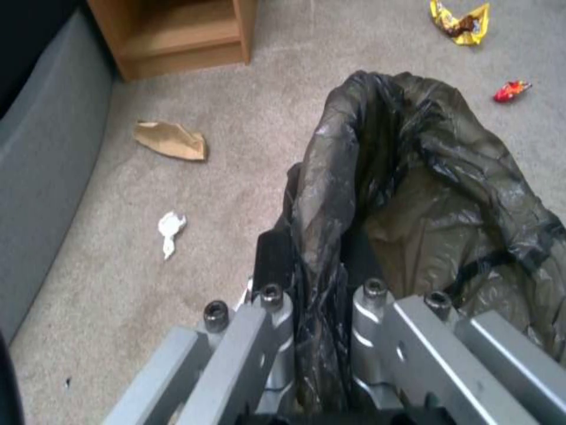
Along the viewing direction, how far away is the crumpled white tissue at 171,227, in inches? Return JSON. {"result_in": 23.8}
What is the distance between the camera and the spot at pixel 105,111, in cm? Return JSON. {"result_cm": 79.9}
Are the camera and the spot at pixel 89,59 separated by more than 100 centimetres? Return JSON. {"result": false}
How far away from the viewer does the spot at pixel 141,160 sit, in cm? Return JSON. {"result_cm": 72.0}
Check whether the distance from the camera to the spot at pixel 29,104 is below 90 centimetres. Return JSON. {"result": true}
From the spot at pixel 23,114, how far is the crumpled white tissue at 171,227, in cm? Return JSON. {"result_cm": 32.6}
